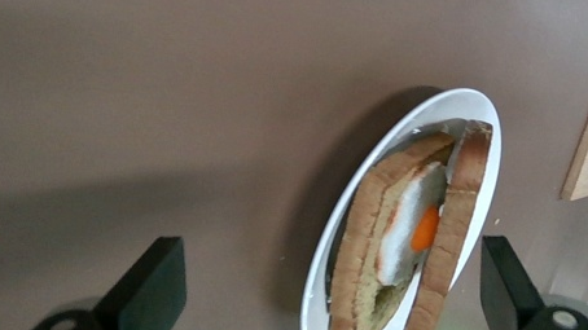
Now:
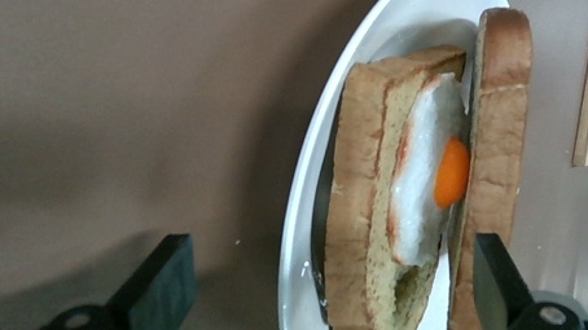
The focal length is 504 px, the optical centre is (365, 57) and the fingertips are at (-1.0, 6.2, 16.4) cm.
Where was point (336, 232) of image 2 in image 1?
[342, 262]
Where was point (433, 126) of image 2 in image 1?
[416, 201]
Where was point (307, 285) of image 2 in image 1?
[321, 288]
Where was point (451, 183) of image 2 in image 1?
[424, 237]
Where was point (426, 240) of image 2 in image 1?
[401, 270]
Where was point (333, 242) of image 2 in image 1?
[339, 268]
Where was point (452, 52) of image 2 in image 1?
[443, 143]
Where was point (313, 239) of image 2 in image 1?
[329, 261]
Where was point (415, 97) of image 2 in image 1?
[406, 184]
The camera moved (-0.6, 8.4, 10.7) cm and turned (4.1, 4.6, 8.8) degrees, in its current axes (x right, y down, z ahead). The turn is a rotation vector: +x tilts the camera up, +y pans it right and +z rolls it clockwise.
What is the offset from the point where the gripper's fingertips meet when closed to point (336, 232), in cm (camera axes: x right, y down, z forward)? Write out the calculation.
Match in image 1: (342, 262)
Lens distortion: small
Corrected for the turn = (342, 262) rotated by (-4.1, -4.6, -8.8) degrees = (336, 311)
Parallax in y = 311 - 232 = 79 px
Pixels from centre = 311 - 57 = 254 px
Depth = (focal length × move down - pixels from centre × move ahead) / parallax = (504 × 8.4 - 254 × 10.7) / 79 = (4233.6 - 2717.8) / 79 = 1515.8 / 79 = 19.2 cm
Right of the camera = (x - centre x) × depth / focal length = (336 - 365) × 19.2 / 504 = -1.1 cm
Down from the camera = (y - centre y) × depth / focal length = (232 - 57) × 19.2 / 504 = 6.7 cm
From the fingertips = (right, down, depth) - fingertips = (-1.1, 6.7, 19.2) - (-1.0, 6.2, 16.4) = (-0.1, 0.5, 2.8) cm
Is that point where the fingertips would close? no
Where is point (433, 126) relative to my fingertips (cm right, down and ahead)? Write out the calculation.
Match in image 1: (416, 201)
Lens distortion: small
Corrected for the turn = (416, 201) rotated by (-4.1, -4.6, -8.8) degrees = (401, 233)
Parallax in y = 233 - 126 = 107 px
Pixels from centre = 233 - 57 = 176 px
Depth = (focal length × move down - pixels from centre × move ahead) / parallax = (504 × 8.4 - 176 × 10.7) / 107 = (4233.6 - 1883.2) / 107 = 2350.4 / 107 = 22.0 cm
Right of the camera = (x - centre x) × depth / focal length = (433 - 365) × 22.0 / 504 = 3.0 cm
Down from the camera = (y - centre y) × depth / focal length = (126 - 57) × 22.0 / 504 = 3.0 cm
From the fingertips = (right, down, depth) - fingertips = (3.0, 3.0, 22.0) - (-1.0, 6.2, 16.4) = (4.0, -3.2, 5.6) cm
Is that point where the fingertips would close? no
